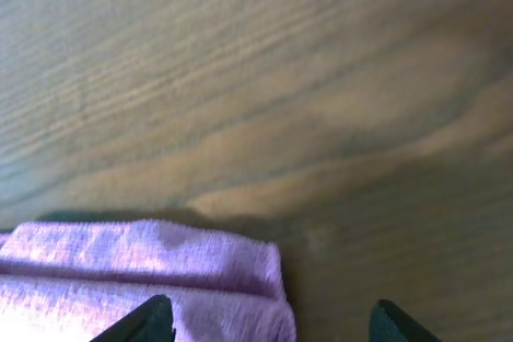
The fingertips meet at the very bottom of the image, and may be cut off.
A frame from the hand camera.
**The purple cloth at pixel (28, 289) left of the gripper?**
yes

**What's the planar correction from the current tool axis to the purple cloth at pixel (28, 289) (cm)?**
left by 9.5, down by 2.0

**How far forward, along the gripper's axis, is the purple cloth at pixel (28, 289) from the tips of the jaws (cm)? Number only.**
3.8

